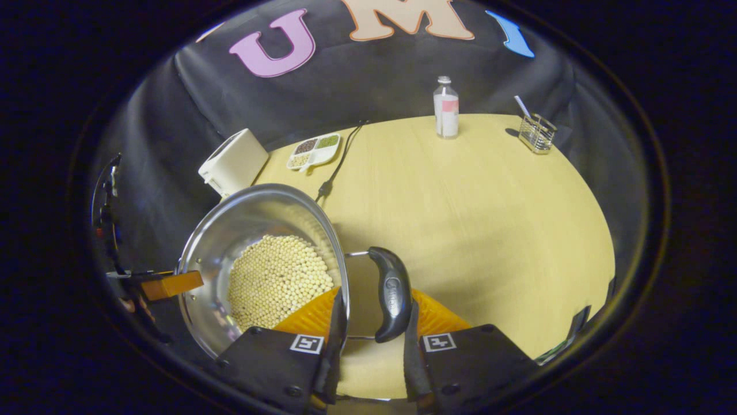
When the spot at (424, 342) and the spot at (346, 110) are compared by camera distance, the farther is the spot at (346, 110).
Looking through the camera, the spot at (326, 334) is about 8 centimetres away.
Seen from the camera, the spot at (298, 118) lies at a depth of 56 centimetres.
Measured from the camera, the spot at (276, 111) is 51 centimetres away.
